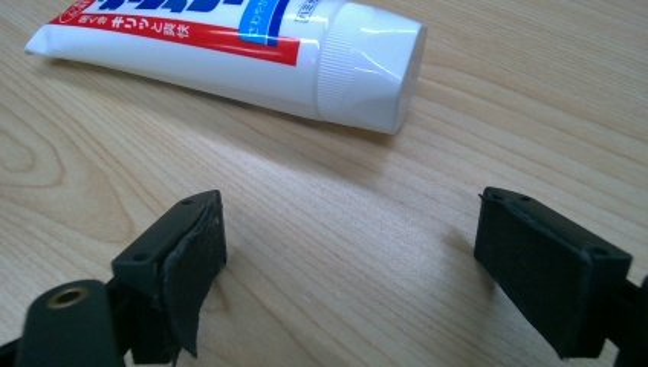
Camera distance of the tube at x=230, y=52?
0.106 m
Camera distance of the spot at pixel x=456, y=139?
0.125 m
Camera distance of the spot at pixel x=324, y=104?
0.105 m
Camera distance of the spot at pixel x=598, y=155?
0.123 m
Camera distance of the spot at pixel x=488, y=298?
0.099 m
Camera distance of the spot at pixel x=350, y=167?
0.119 m
Please tell me the depth of the spot at pixel x=417, y=127 as seen from the camera.
0.128 m
Give me the range from the camera to the spot at pixel x=240, y=220.
0.109 m
